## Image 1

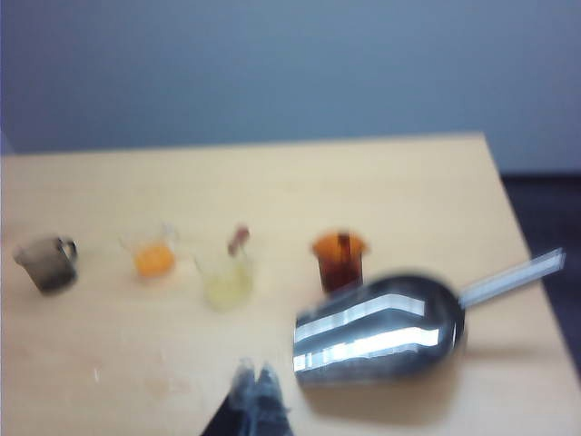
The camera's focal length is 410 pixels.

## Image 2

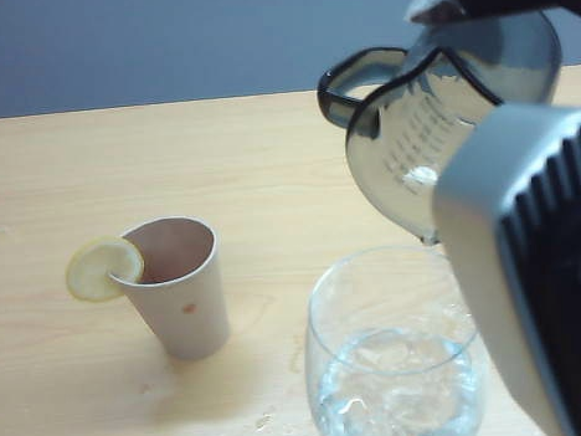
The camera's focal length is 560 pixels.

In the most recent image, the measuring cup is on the right.
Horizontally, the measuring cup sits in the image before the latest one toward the left.
